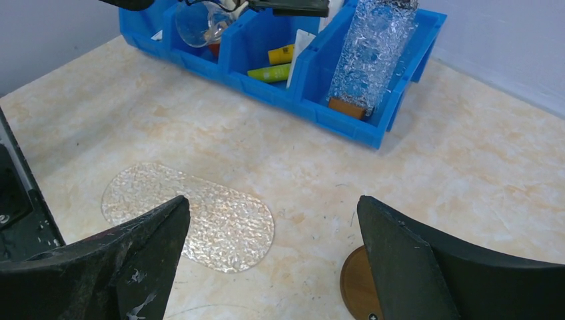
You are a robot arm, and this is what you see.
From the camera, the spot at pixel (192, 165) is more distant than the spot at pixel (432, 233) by thirty-nine centimetres.
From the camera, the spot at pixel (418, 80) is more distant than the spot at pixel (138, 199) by eight centimetres.
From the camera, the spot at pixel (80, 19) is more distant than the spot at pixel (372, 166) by twenty-five centimetres.
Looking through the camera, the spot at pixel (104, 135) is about fifty-four centimetres away.
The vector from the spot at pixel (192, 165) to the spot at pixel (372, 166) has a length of thirty centimetres.
